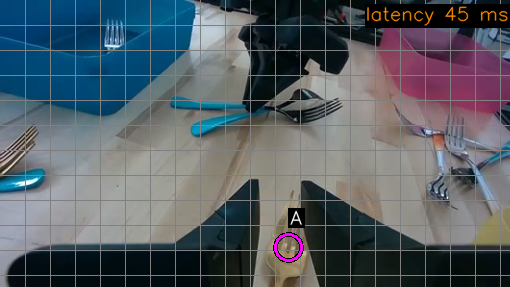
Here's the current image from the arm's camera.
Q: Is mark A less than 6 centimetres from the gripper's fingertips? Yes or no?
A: no
